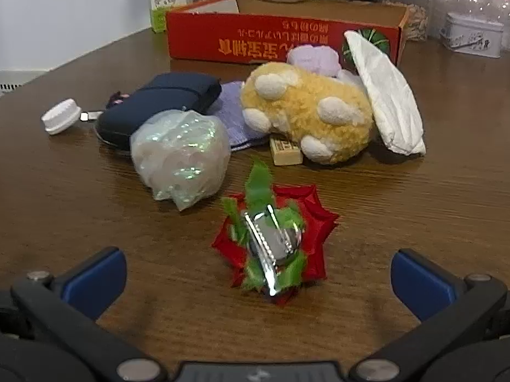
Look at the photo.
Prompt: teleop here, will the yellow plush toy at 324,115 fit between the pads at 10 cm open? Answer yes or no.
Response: Yes.

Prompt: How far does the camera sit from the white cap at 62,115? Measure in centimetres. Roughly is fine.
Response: 35 cm.

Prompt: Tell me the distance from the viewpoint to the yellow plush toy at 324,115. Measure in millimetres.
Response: 276 mm.

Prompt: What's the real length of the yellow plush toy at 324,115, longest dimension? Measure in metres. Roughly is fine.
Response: 0.10 m.

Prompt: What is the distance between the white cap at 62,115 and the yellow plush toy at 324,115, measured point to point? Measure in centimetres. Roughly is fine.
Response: 24 cm.

